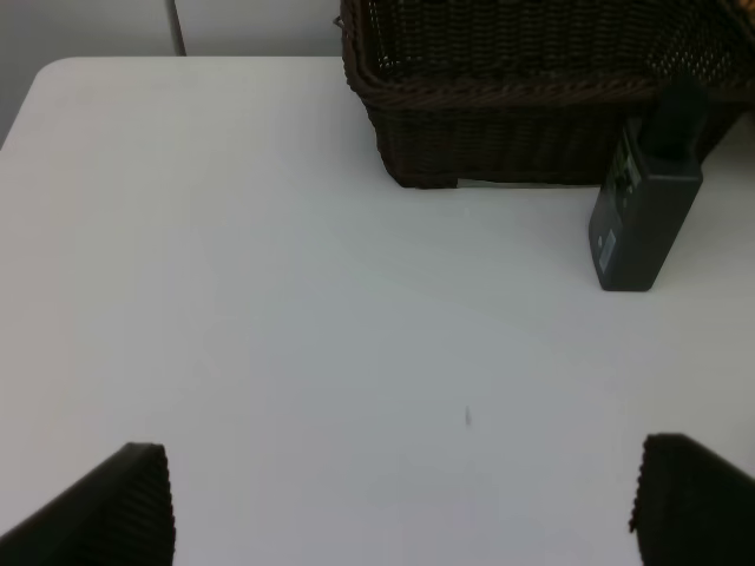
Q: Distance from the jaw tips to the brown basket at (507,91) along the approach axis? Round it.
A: approximately 0.37 m
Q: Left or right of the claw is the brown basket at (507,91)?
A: right
